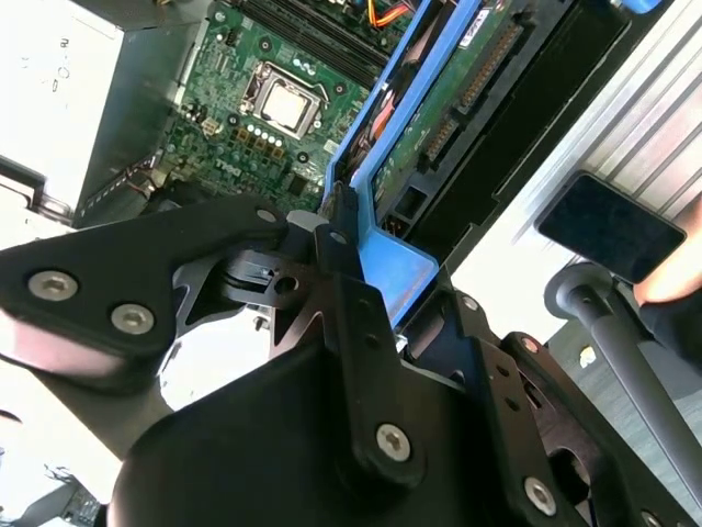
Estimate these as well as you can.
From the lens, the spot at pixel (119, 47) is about 25.5 centimetres away.
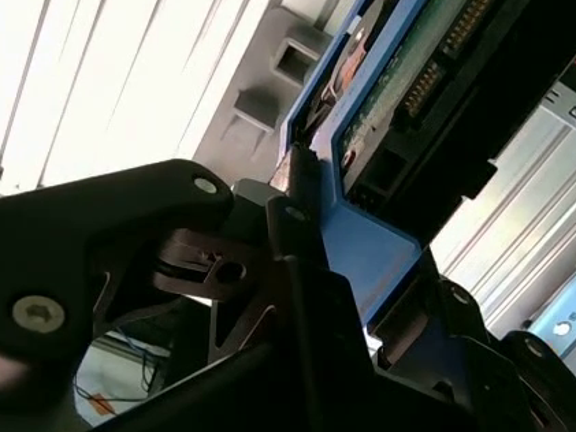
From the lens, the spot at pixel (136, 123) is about 49.8 centimetres away.
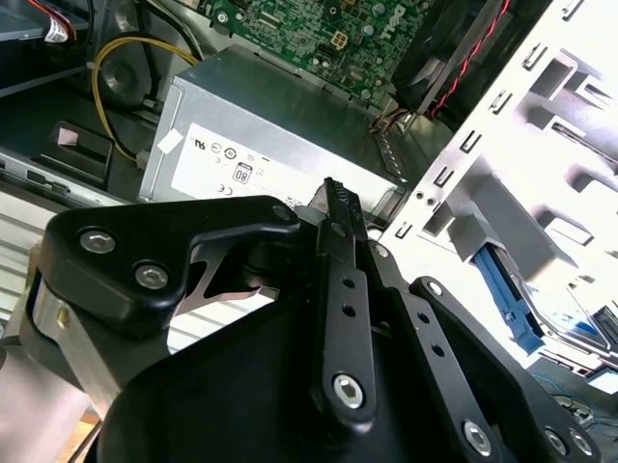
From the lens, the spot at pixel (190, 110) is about 20.0 centimetres away.
